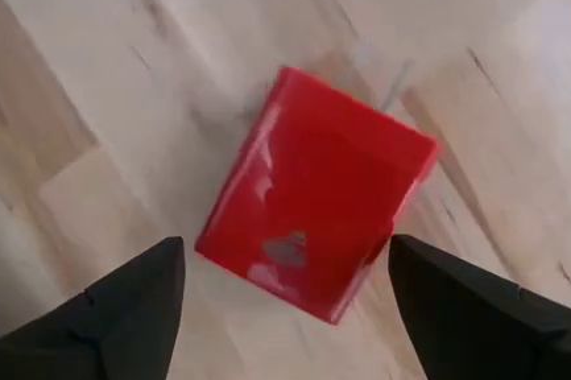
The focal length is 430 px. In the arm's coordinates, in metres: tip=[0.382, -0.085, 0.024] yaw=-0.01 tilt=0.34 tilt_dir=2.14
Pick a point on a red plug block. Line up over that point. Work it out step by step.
Red plug block: at (332, 165)
Going straight down, the gripper lands at: (296, 250)
Offset right in the picture ≈ 0.009 m
Offset up in the picture ≈ 0.022 m
Picture right, in the arm's axes = (cos(yaw), sin(yaw)) = (cos(-0.01), sin(-0.01)) = (1.000, -0.010)
Picture up, in the arm's axes = (-sin(yaw), cos(yaw)) = (0.010, 1.000)
Move = offset right × picture right + offset up × picture up = 0.009 × (1.000, -0.010) + 0.022 × (0.010, 1.000) = (0.009, 0.022) m
New position = tip + move = (0.382, -0.085) + (0.009, 0.022) = (0.391, -0.063) m
Length of the move = √(0.009² + 0.022²) = 0.024 m
Lined up before moving (within 0.02 m)? 0.024 ≥ 0.02, so no
